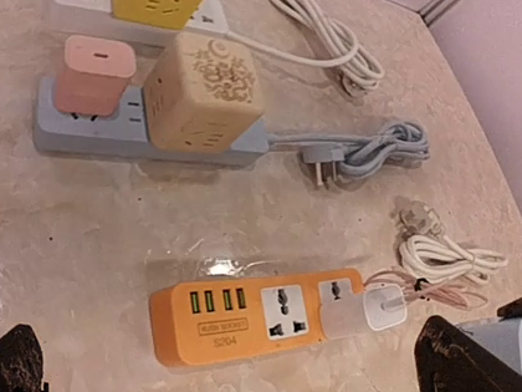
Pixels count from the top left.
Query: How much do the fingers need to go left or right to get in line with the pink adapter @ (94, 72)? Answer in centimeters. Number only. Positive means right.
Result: -7.1
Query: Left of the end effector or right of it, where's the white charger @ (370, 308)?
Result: right
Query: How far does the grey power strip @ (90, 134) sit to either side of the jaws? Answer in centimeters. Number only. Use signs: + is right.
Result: -8.1
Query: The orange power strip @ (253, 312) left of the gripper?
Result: nope
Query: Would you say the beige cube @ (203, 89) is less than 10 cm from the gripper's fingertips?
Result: nope
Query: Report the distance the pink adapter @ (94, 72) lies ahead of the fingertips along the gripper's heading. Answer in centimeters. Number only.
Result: 16.4
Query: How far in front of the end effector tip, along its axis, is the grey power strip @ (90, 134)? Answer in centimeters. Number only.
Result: 17.4
